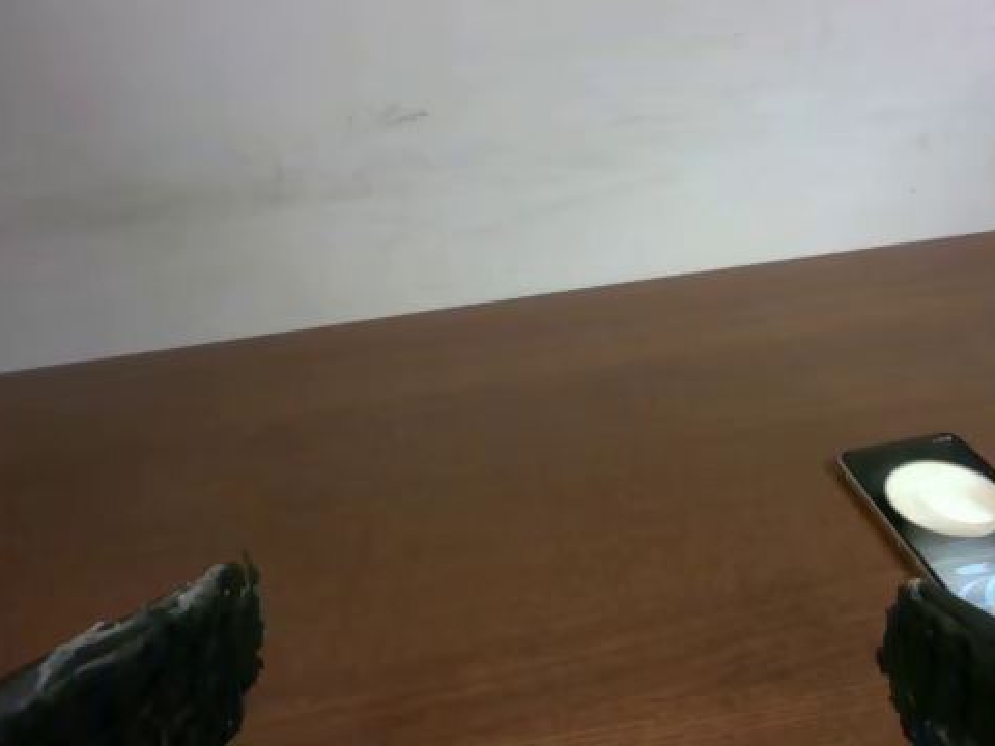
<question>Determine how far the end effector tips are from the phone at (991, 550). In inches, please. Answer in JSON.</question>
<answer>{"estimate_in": 11.4}</answer>
